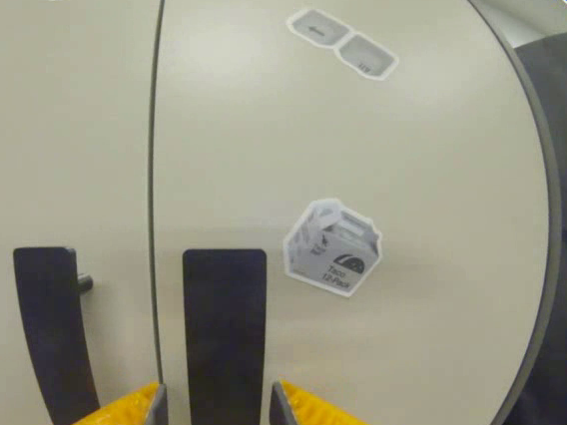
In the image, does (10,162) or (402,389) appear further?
(402,389)

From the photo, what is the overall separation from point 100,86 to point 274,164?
0.342 ft

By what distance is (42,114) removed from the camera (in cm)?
13.3

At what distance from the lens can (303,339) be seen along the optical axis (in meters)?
0.147

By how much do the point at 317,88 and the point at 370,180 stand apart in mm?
59

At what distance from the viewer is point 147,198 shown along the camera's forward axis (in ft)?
0.465

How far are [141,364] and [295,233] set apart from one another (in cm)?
11.1

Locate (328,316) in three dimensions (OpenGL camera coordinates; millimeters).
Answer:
(24, -57, -150)

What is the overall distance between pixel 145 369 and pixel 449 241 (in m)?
0.182

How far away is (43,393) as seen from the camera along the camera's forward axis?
9.6 centimetres

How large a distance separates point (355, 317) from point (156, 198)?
11.8 centimetres

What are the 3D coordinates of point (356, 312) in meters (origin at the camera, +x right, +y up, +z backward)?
(0.039, -0.055, -0.152)

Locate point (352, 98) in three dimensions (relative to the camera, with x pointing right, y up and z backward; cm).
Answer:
(3.8, 6.8, -15.7)

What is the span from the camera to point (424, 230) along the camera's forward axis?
15.8cm

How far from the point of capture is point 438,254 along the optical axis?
160 millimetres

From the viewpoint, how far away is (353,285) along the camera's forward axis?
152 mm

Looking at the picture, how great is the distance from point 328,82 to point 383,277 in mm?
116

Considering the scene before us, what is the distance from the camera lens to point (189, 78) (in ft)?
0.482

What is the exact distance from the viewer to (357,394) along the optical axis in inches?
6.00
